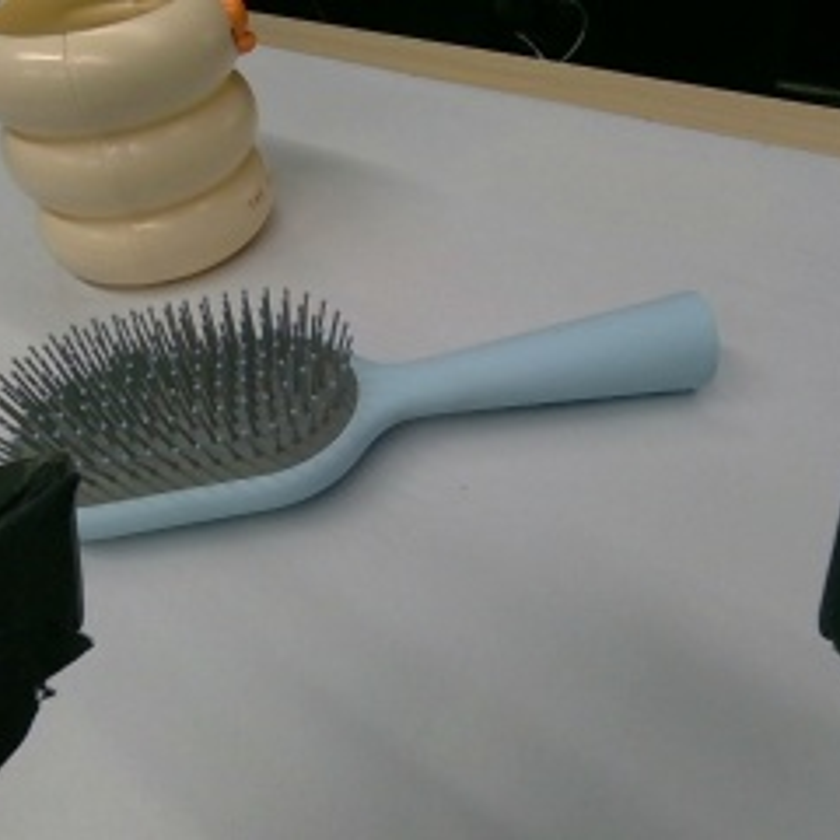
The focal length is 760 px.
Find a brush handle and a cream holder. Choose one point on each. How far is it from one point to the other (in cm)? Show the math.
Brush handle: pixel (635, 351), depth ≈ 23.1 cm
Cream holder: pixel (110, 85), depth ≈ 25.8 cm
Offset across the image ≈ 19.3 cm
Depth offset = 25.8 - 23.1 = 2.7 cm
Total distance = √(offset across the image² + depth offset²) = √(19.3² + 2.7²) = 19.5 cm
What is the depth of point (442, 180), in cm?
35.5
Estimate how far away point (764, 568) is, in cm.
19.5
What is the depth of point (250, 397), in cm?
22.4
